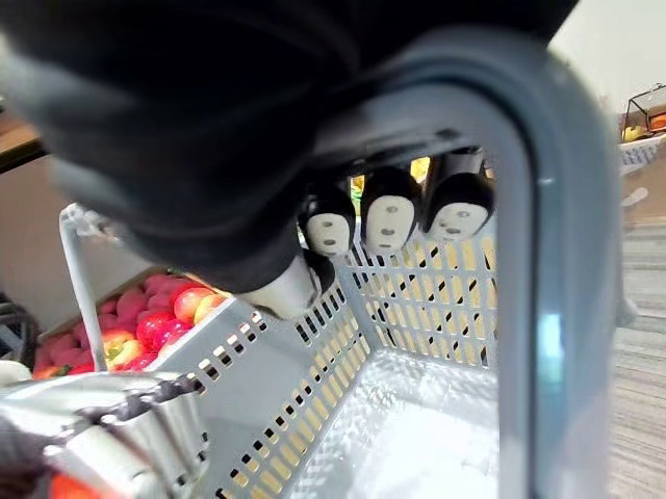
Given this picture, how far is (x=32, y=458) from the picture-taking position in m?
0.147

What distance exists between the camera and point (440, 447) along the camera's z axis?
29.4 cm

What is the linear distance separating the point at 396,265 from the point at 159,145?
282mm

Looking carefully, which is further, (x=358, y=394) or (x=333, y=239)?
(x=358, y=394)

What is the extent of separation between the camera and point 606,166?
0.159ft

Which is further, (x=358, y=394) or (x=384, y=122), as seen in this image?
(x=358, y=394)

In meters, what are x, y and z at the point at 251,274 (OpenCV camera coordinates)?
(-0.019, 0.003, 0.081)

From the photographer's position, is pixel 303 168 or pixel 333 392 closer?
pixel 303 168

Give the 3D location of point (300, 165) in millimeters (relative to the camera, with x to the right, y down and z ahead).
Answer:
(-5, -20, 66)

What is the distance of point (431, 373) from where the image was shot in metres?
0.339

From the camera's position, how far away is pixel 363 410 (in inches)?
13.51

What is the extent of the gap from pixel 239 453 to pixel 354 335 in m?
0.172

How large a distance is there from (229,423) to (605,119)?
296mm

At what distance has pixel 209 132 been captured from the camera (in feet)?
0.163

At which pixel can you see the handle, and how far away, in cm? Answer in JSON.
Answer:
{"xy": [530, 292], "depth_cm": 5.6}

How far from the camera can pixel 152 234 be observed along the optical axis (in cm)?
6.2

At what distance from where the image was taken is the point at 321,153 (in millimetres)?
69

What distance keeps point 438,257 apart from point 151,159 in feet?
0.895
